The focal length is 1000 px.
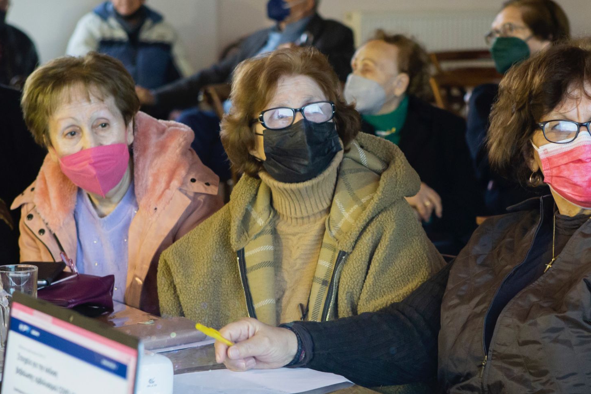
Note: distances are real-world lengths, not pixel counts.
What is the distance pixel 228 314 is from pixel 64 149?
2.00ft

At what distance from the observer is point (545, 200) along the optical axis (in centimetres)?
175

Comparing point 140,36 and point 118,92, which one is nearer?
point 118,92

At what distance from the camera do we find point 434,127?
3.66 m

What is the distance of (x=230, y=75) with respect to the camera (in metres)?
5.41

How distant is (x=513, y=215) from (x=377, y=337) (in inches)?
13.4

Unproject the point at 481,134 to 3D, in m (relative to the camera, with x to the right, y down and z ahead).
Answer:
(0.66, -0.22, 3.55)

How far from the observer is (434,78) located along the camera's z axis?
5185 mm

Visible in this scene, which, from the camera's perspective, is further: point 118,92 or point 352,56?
point 352,56

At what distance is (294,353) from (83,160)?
36.1 inches

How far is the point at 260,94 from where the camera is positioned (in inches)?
82.6

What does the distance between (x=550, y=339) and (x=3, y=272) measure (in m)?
0.97

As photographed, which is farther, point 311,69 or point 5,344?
point 311,69

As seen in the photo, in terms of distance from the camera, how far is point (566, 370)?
5.06 ft

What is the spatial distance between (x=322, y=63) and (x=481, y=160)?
5.03 ft

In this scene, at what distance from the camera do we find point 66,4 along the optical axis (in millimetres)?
5895

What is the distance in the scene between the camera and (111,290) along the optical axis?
2.04m

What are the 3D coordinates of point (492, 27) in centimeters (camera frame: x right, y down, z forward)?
(76, -66, 386)

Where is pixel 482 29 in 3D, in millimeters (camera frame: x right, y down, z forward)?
(1395, -1246, 7424)

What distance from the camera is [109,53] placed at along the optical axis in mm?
5723

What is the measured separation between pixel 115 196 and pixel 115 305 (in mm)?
378

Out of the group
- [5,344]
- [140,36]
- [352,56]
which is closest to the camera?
[5,344]

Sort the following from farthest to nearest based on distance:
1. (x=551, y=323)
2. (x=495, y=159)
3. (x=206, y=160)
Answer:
(x=206, y=160)
(x=495, y=159)
(x=551, y=323)
